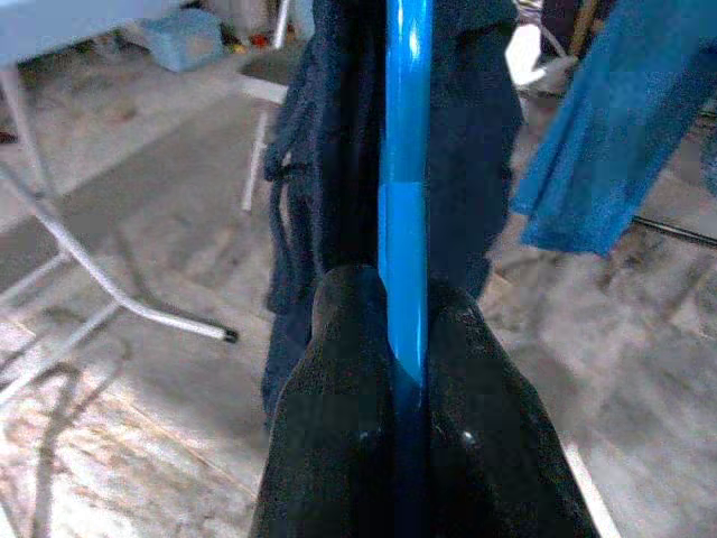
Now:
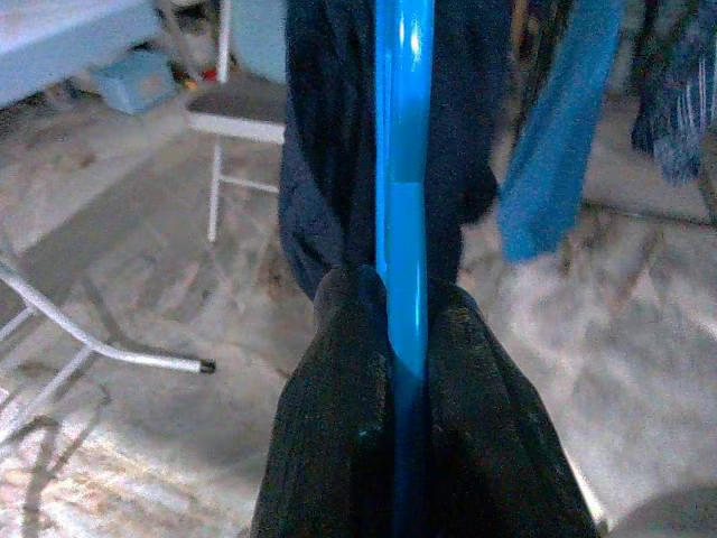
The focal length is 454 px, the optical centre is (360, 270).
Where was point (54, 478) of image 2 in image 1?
[71, 424]
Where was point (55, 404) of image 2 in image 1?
[78, 352]
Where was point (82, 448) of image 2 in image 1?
[100, 399]
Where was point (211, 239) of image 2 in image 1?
[246, 207]
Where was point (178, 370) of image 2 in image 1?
[201, 335]
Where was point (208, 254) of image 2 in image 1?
[242, 223]
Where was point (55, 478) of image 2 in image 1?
[72, 425]
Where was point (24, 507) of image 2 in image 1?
[40, 449]
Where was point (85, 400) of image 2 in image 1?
[108, 353]
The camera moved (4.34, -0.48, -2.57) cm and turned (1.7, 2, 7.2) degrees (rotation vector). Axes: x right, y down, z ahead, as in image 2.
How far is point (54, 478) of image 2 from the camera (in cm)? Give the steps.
In image 1: (71, 424)
Lens distortion: small
Corrected for the turn = (71, 424) rotated by (-1.7, -2, -7.2) degrees = (68, 480)
Disparity in x = 68 - 54 = 14 px
Pixels from centre = 68 - 360 = -292 px
Depth = (focal length × move right - pixels from centre × move ahead) / disparity = (454 × 4.34 - (-292) × (-2.57)) / 14 = (1970.36 - 750.44) / 14 = 1219.92 / 14 = 87.1 cm
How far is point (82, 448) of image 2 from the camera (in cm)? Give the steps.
In image 1: (100, 399)
Lens distortion: small
Corrected for the turn = (100, 399) rotated by (-1.7, -2, -7.2) degrees = (96, 450)
Disparity in x = 96 - 82 = 14 px
Pixels from centre = 96 - 360 = -264 px
Depth = (focal length × move right - pixels from centre × move ahead) / disparity = (454 × 4.34 - (-264) × (-2.57)) / 14 = (1970.36 - 678.48) / 14 = 1291.88 / 14 = 92.3 cm
